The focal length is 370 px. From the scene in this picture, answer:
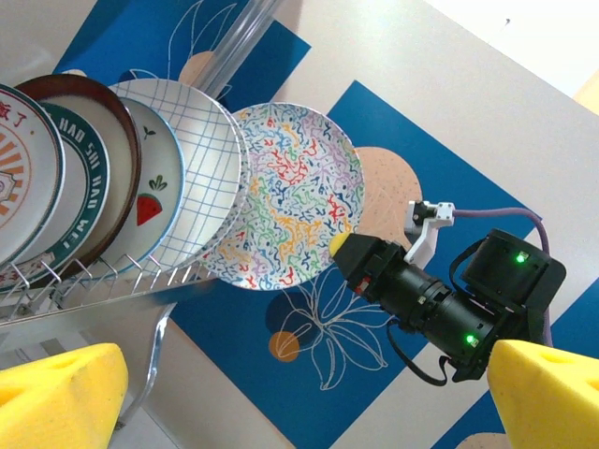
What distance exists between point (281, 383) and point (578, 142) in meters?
0.686

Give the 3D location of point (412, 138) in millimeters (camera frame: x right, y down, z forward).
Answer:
(206, -156, 675)

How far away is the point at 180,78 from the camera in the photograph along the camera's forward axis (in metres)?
0.699

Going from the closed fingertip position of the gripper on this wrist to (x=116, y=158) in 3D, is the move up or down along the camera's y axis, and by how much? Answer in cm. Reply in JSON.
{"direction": "up", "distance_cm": 9.3}

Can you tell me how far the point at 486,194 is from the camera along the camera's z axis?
64.4cm

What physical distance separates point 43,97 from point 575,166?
2.481 feet

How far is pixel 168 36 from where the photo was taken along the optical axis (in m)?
0.610

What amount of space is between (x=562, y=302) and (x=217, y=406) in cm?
67.1

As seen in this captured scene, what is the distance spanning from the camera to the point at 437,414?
2.143ft

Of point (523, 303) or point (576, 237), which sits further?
point (576, 237)

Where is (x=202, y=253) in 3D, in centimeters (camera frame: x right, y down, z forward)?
(-11.0, 3.3, 41.5)

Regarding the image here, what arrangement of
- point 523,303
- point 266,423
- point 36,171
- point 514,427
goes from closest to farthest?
1. point 514,427
2. point 36,171
3. point 523,303
4. point 266,423

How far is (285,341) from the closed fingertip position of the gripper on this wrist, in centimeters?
65.8

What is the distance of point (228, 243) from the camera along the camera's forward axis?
486 mm

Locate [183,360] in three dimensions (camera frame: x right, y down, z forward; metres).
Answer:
(-0.244, 0.288, 0.770)

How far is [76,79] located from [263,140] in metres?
0.224

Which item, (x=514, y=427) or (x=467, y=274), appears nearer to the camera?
(x=514, y=427)

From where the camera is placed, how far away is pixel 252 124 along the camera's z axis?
0.497 metres

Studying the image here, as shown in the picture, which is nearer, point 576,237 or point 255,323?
point 576,237

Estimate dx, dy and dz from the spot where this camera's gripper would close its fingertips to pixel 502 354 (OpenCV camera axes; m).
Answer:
(0.048, -0.003, -0.005)

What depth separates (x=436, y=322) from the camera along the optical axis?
0.345 m

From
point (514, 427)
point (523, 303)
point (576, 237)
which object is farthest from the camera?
point (576, 237)

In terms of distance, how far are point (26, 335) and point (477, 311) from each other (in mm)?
366

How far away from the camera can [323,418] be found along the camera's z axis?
0.700 m

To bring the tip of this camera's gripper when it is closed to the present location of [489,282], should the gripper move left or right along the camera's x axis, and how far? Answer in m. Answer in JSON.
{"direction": "right", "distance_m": 0.167}

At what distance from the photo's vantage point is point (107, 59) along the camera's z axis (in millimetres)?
553

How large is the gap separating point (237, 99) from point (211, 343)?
1.655ft
